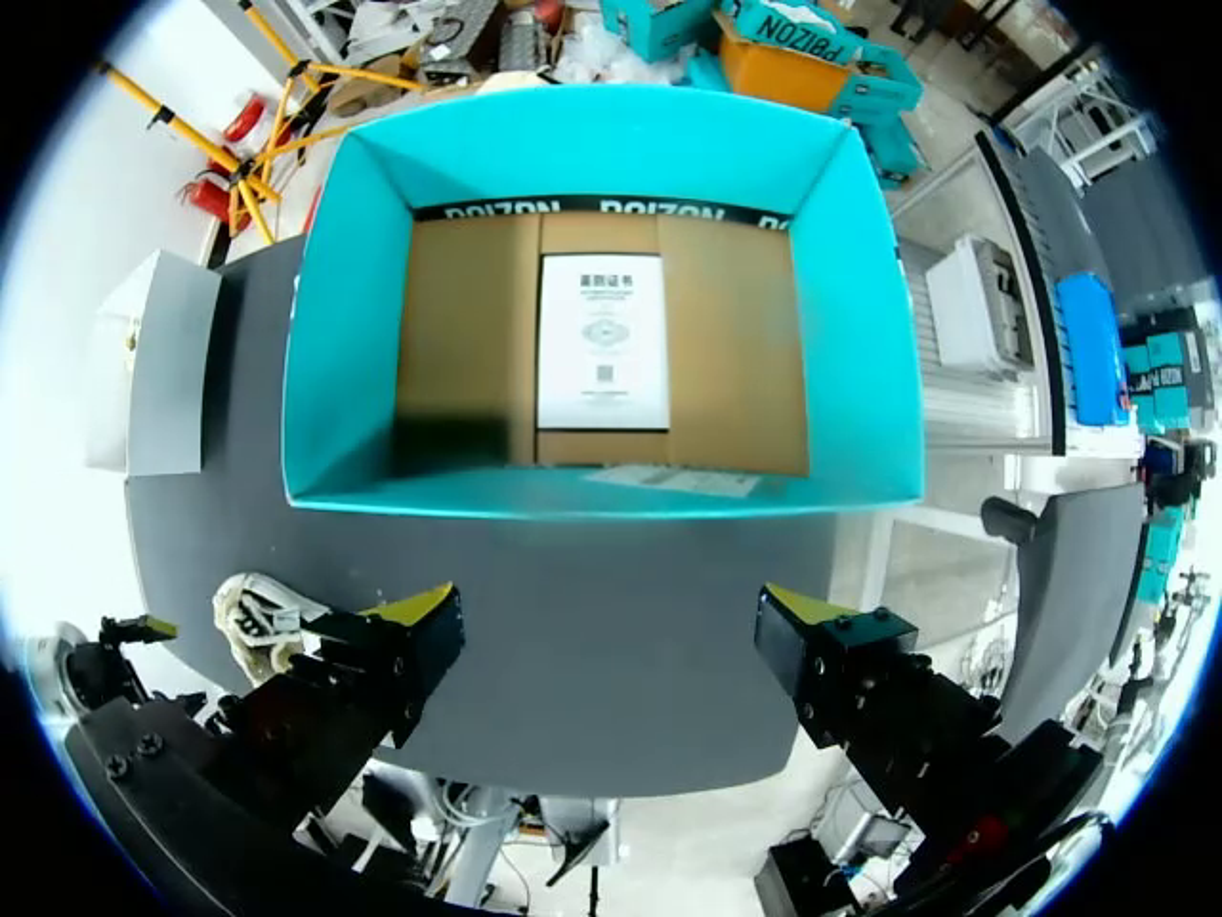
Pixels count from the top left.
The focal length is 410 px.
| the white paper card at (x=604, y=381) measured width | 4 inches |
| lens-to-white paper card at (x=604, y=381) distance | 14 inches |
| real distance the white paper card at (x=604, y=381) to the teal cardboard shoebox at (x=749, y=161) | 9 inches |
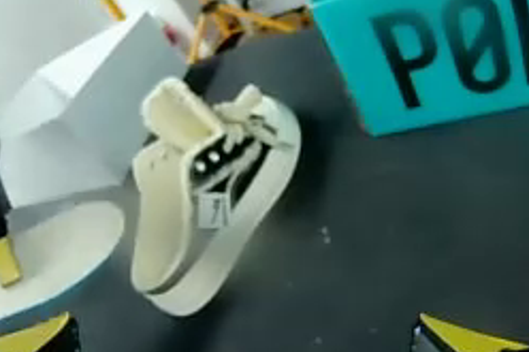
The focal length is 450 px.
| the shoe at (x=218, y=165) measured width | 5 inches |
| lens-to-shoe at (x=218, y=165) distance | 16 inches |
